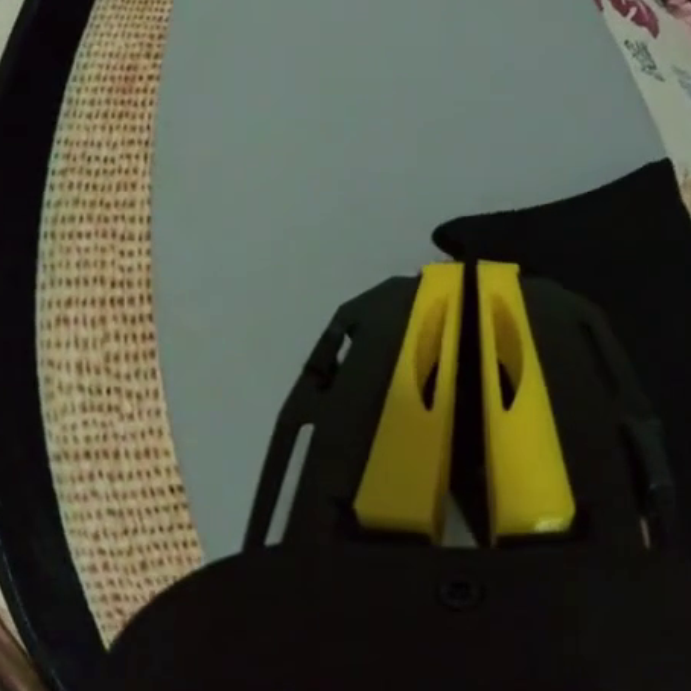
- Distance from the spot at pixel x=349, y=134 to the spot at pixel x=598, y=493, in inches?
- 9.2 inches
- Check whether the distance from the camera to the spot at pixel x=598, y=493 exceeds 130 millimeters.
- no
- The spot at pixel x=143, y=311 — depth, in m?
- 0.204 meters
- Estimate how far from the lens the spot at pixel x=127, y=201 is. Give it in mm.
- 207 millimeters
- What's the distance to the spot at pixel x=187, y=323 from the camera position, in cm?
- 20.7 centimeters
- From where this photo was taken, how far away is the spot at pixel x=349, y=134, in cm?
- 23.4 centimeters
